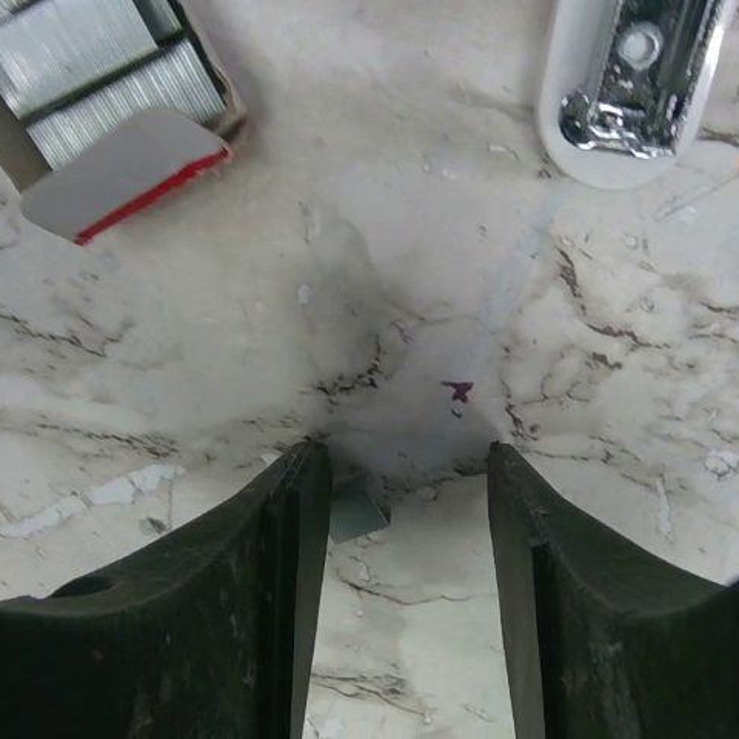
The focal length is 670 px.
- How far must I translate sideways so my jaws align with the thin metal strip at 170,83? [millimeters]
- left 39 millimeters
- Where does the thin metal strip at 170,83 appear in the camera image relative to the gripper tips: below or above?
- above
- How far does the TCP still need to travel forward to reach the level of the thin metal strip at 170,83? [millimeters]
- 28 millimeters
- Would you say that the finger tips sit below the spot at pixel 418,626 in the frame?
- no
